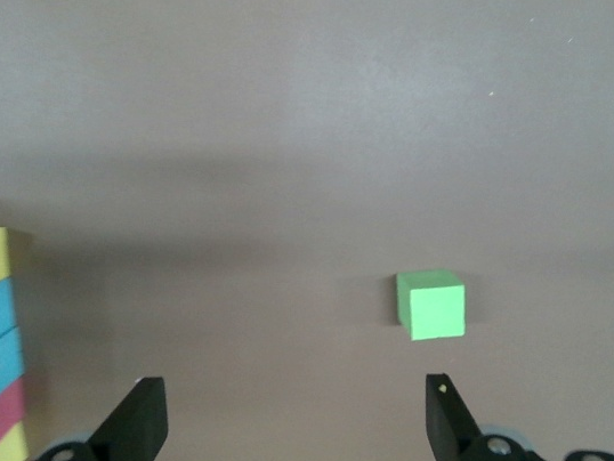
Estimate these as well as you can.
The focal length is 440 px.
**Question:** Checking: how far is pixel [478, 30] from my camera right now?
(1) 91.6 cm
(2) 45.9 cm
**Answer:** (2)

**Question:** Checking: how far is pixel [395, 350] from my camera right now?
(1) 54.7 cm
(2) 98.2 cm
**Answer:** (1)

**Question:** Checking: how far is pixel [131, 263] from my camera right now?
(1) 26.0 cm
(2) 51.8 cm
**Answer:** (2)

